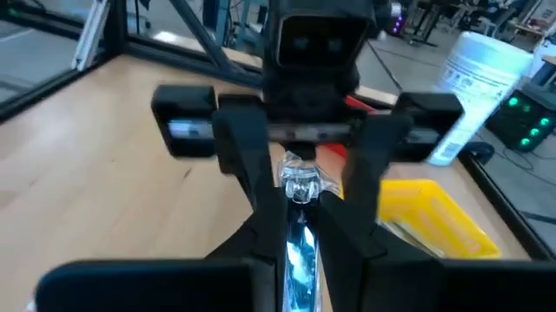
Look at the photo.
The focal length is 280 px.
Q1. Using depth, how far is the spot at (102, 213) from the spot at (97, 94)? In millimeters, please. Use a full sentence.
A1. The Euclidean distance from the spot at (102, 213) to the spot at (97, 94) measures 240 mm.

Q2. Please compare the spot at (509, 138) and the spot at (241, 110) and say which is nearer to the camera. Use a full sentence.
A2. In the comparison between the spot at (509, 138) and the spot at (241, 110), the closer to the camera is the spot at (241, 110).

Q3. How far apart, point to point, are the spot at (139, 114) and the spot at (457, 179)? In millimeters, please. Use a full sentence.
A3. The spot at (457, 179) lies at a distance from the spot at (139, 114) of about 552 mm.

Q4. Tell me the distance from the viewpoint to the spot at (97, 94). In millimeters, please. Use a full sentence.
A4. The spot at (97, 94) has a depth from the camera of 434 mm.

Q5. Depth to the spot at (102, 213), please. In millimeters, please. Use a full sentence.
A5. Seen from the camera, the spot at (102, 213) lies at a depth of 280 mm.

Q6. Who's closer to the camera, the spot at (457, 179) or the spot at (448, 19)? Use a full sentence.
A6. When the spot at (457, 179) and the spot at (448, 19) are compared by distance to the camera, the closer is the spot at (457, 179).

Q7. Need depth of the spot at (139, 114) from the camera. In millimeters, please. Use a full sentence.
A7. The spot at (139, 114) has a depth from the camera of 422 mm.

